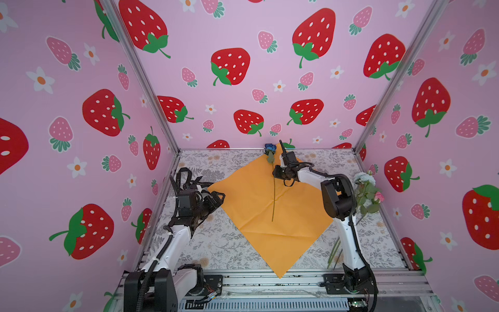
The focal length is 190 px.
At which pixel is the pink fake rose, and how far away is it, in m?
(378, 197), 0.961 m
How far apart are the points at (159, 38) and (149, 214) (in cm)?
81.9
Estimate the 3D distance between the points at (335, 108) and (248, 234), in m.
0.824
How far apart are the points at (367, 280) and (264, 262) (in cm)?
39.0
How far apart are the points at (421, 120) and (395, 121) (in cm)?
14.4
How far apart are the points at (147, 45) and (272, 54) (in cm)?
54.0
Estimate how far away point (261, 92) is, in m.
0.992
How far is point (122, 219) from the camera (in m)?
0.778
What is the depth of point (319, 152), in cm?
123.4
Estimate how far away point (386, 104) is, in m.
0.995
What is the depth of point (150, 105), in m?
0.986
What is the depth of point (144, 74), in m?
0.888
